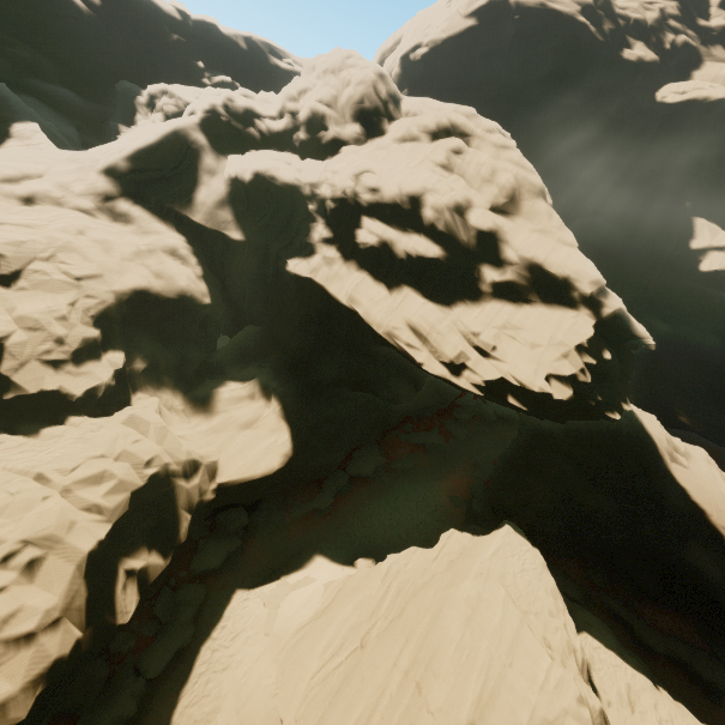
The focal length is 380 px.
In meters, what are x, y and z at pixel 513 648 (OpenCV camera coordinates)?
(4.92, 9.35, 12.76)

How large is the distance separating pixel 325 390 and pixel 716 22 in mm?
83706

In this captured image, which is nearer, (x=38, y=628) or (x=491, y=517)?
(x=38, y=628)

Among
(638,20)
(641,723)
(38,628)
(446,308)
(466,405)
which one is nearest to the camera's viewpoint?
(38,628)

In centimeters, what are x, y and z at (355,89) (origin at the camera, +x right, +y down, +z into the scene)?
(-59, -2198, 3048)

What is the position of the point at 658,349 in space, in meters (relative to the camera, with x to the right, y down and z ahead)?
(36.46, -1.67, 47.92)

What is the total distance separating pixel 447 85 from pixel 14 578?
253ft

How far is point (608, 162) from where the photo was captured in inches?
2254

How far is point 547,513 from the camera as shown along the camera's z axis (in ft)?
90.2

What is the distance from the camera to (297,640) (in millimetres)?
16775

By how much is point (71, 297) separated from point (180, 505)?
11.7 meters

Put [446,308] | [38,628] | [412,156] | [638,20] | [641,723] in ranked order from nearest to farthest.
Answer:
[38,628]
[641,723]
[446,308]
[412,156]
[638,20]

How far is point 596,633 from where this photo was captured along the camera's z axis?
17.6 m

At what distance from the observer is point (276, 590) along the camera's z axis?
1954 centimetres

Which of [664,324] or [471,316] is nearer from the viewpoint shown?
[471,316]

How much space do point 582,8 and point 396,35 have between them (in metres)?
34.9

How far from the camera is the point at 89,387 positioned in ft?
57.9

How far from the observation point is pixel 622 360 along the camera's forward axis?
2192 cm

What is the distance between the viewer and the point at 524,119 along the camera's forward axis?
2359 inches

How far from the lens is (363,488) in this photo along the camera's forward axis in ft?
95.8

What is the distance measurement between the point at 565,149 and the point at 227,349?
60.5 m

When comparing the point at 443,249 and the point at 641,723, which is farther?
the point at 443,249

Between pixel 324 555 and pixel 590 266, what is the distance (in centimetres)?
2268
